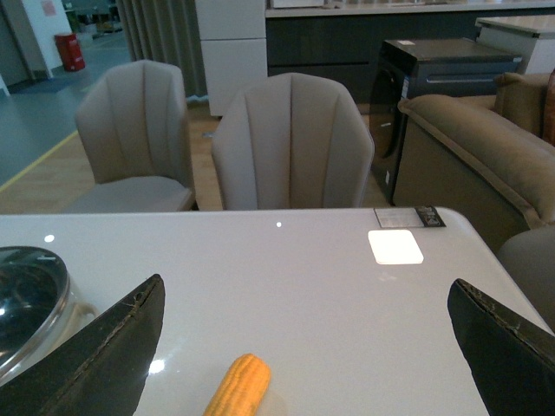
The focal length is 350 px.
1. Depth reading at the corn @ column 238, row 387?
Roughly 37.1 centimeters from the viewpoint.
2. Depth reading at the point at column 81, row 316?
It's 39.1 centimeters away.
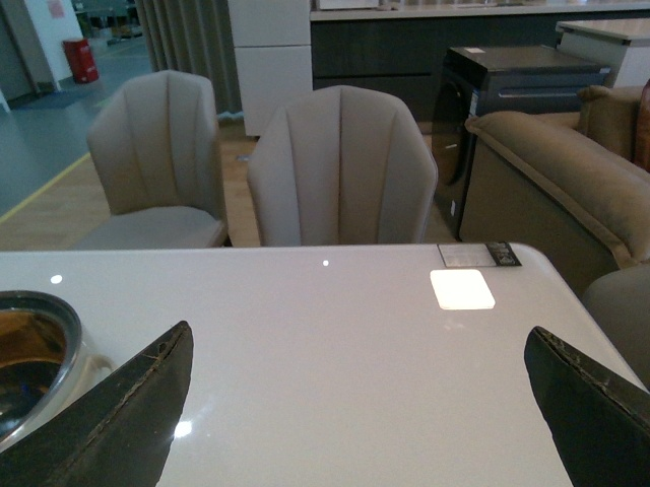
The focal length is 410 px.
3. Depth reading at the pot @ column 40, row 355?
Roughly 46.0 centimeters from the viewpoint.
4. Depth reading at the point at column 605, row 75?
It's 162.8 centimeters away.
